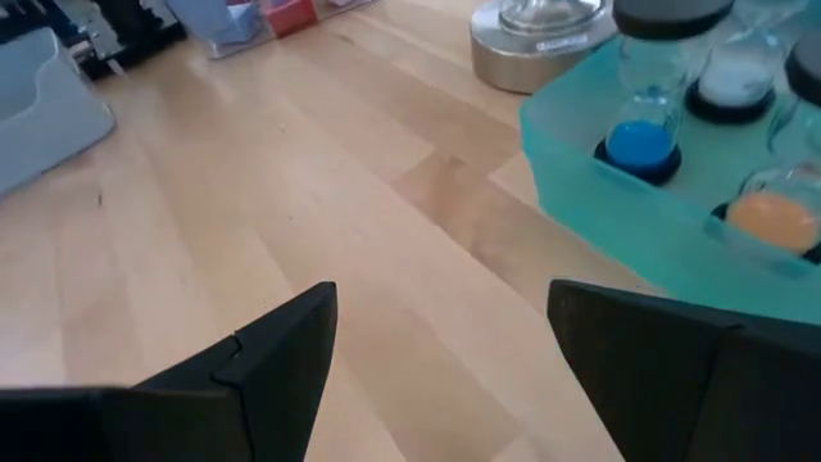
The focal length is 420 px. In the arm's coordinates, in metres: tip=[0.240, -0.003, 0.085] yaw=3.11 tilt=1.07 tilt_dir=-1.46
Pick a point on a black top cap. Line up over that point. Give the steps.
Black top cap: pixel (802, 68)
Where the gripper would land: (490, 415)
Gap right in the picture ≈ 0.122 m
Gap up in the picture ≈ 0.075 m
Picture right, in the arm's axes = (cos(yaw), sin(yaw)) = (cos(3.11), sin(3.11)) = (-1.000, 0.032)
Picture up, in the arm's axes = (-sin(yaw), cos(yaw)) = (-0.032, -1.000)
Move = gap right × picture right + gap up × picture up = 0.122 × (-1.000, 0.032) + 0.075 × (-0.032, -1.000) = (-0.124, -0.071) m
Goal = tip + move = (0.240, -0.003) + (-0.124, -0.071) = (0.116, -0.074) m
Length of the move = √((-0.124)² + (-0.071)²) = 0.143 m
Lined up already (within 0.02 m)? 0.143 ≥ 0.02, so no
